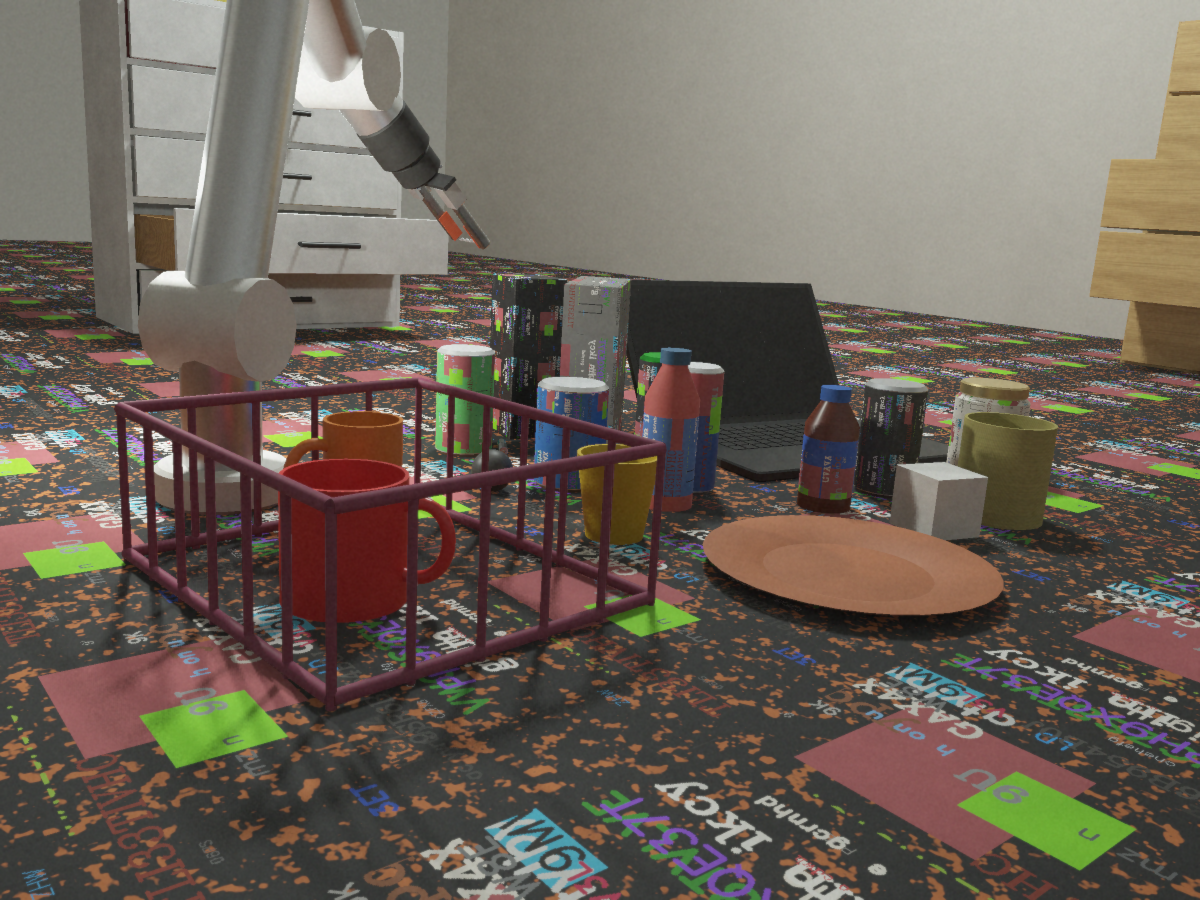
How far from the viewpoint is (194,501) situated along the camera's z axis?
82.1 cm

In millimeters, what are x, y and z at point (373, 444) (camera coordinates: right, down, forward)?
(-184, -4, 835)

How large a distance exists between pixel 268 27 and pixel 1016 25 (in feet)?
9.676

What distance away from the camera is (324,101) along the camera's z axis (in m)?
1.219

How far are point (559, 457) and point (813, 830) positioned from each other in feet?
1.958

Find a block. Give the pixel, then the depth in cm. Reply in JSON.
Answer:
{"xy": [938, 500], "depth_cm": 95.7}

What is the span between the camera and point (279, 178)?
93.8cm

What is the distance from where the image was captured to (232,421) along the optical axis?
3.036 feet

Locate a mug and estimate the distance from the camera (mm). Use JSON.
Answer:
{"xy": [1010, 465], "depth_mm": 1007}

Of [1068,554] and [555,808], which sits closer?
[555,808]

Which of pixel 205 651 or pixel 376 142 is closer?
pixel 205 651

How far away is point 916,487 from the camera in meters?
0.980

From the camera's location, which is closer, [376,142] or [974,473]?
[974,473]

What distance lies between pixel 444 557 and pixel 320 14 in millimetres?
650

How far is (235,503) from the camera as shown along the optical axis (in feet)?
3.014

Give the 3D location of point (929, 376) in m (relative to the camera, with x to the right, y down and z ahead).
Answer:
(0.658, -0.147, 2.049)

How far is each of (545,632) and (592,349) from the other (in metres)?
0.553

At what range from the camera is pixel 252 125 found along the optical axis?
2.982ft

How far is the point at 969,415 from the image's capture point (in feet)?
3.495
